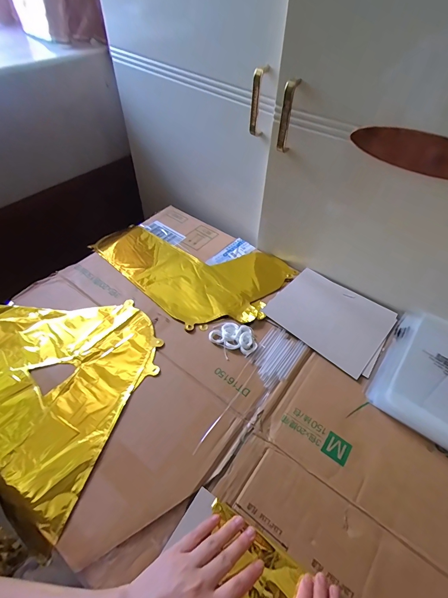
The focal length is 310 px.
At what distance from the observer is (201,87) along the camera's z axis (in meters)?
1.088

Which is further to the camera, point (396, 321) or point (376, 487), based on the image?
point (396, 321)

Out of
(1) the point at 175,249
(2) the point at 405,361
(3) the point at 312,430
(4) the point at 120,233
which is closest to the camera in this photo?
(3) the point at 312,430

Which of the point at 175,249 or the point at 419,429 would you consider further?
the point at 175,249

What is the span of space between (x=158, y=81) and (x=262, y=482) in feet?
3.503

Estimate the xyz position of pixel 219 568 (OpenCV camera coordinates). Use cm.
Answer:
(-0.5, 28.7, 33.1)

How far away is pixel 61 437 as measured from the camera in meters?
0.432

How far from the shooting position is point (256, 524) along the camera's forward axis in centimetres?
37.5

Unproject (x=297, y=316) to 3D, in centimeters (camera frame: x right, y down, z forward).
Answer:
(13.4, 3.3, 56.8)

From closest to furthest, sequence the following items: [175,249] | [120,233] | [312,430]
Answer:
[312,430], [175,249], [120,233]

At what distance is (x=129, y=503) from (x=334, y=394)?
32.2 cm

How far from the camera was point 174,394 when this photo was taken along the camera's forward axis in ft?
1.560

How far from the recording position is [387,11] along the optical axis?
20.25 inches

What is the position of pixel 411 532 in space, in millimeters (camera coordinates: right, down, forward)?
(223, 278, 370)

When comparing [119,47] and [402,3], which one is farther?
[119,47]

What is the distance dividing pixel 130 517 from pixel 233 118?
51.22 inches

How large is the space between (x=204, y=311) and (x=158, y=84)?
31.07 inches

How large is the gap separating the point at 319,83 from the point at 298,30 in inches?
3.63

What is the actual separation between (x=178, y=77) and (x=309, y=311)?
35.90 inches

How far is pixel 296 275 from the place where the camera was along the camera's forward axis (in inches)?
25.50

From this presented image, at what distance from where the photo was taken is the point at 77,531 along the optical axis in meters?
0.370

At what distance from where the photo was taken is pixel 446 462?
424 mm

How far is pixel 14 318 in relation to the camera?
0.560 m
